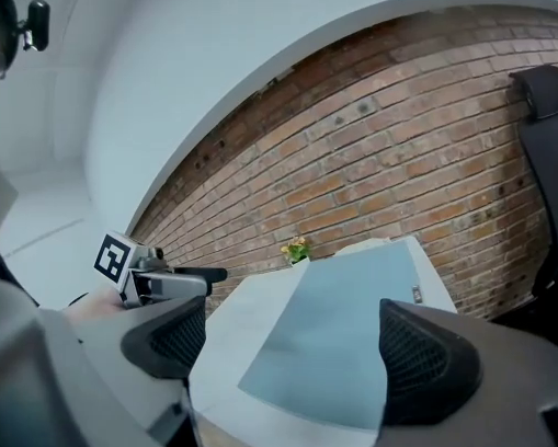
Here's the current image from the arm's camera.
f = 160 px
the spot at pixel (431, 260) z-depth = 18 in.
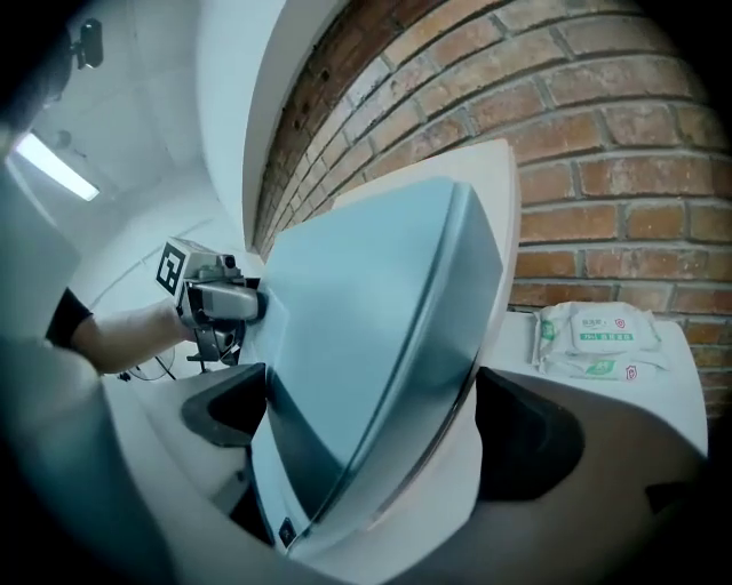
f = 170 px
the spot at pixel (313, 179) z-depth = 19 in.
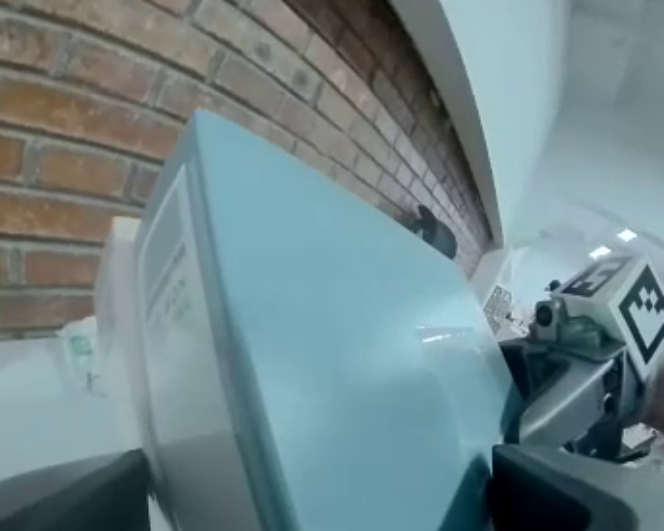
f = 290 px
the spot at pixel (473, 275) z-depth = 97 in.
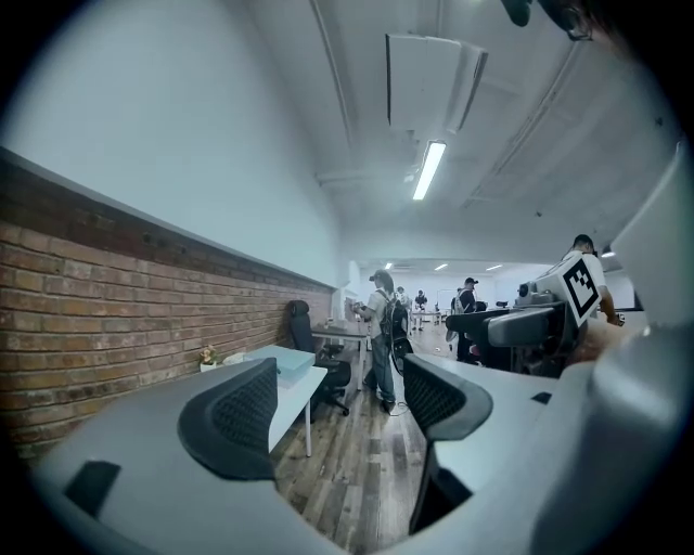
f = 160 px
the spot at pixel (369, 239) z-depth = 139 in.
